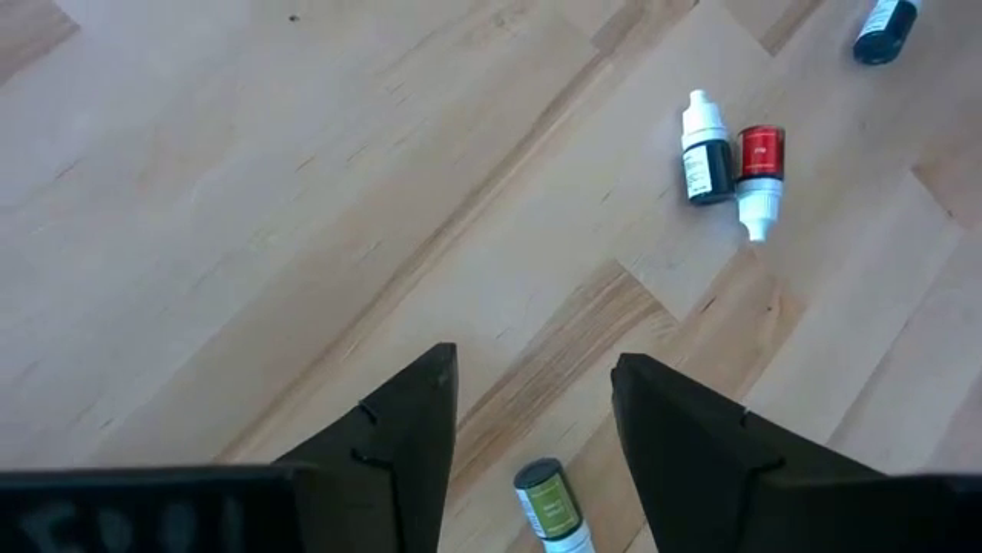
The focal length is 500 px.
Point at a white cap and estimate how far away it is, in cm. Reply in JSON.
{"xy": [758, 191], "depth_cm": 21.8}
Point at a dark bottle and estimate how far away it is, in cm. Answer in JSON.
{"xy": [878, 46], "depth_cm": 24.9}
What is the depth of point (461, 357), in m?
0.203
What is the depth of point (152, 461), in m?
0.175
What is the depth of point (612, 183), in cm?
22.5
